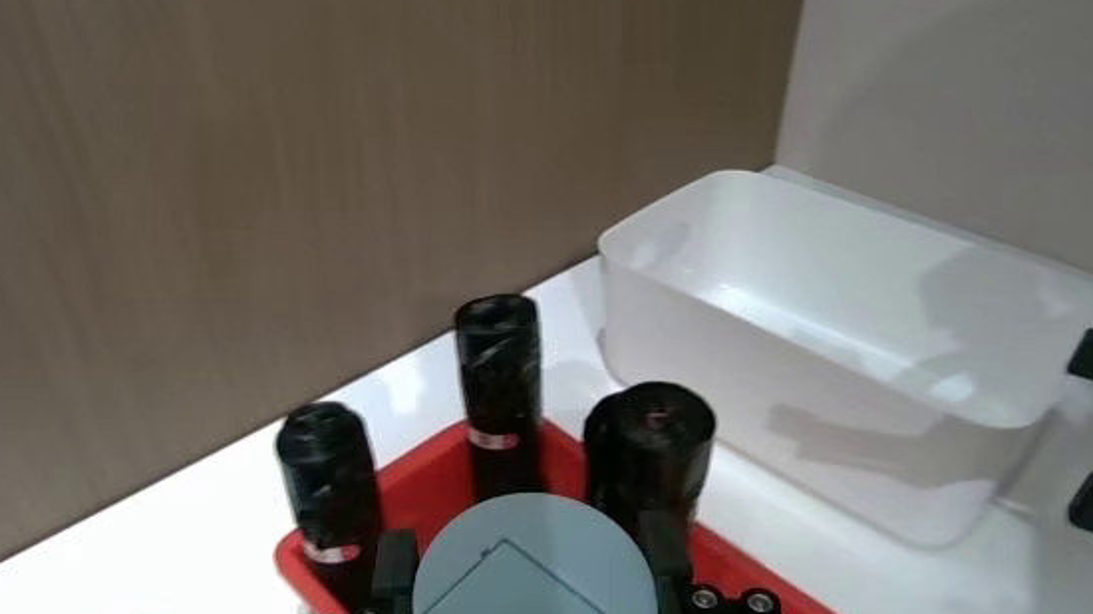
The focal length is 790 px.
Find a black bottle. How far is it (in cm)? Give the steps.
Pixel: (497, 326)
Endpoints: (465, 399), (539, 392)
Size in the image = sqrt((539 - 465)^2 + (399 - 392)^2) = 74 px
Physical size ≈ 4.2 cm
Depth = focal length * physical size / size in the image = 790 * 4.2 / 74 = 44.8 cm
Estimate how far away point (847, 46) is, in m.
0.822
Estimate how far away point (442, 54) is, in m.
0.559
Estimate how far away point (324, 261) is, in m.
0.566
